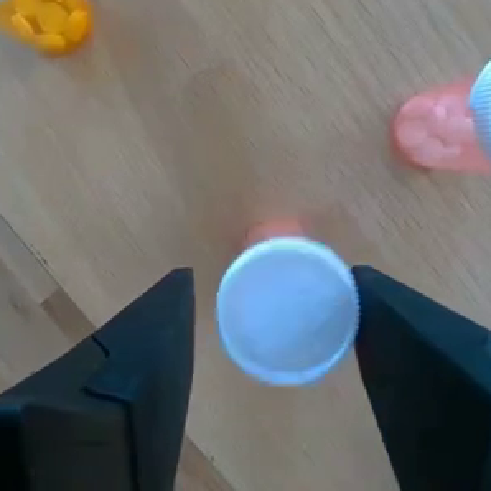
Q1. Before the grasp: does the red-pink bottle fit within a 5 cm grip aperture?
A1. yep

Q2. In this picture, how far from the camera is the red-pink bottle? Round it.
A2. 10 cm

